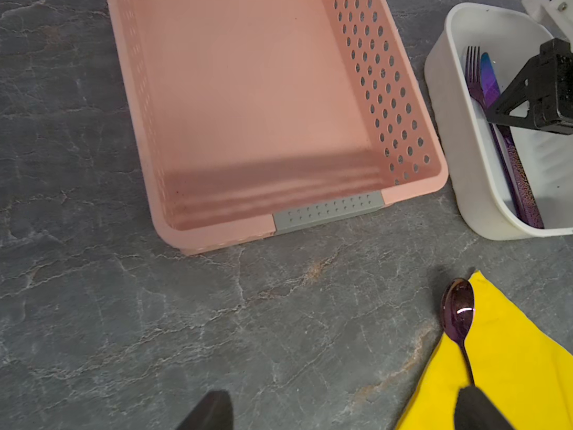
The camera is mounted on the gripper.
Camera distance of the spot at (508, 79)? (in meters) 0.426 meters.
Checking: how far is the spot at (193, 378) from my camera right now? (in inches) 10.5 inches.
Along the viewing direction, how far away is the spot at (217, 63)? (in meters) 0.342 meters.
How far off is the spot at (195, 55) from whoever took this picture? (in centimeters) 33.9 centimeters.
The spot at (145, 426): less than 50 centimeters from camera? Yes.
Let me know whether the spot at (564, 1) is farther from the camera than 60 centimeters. No.
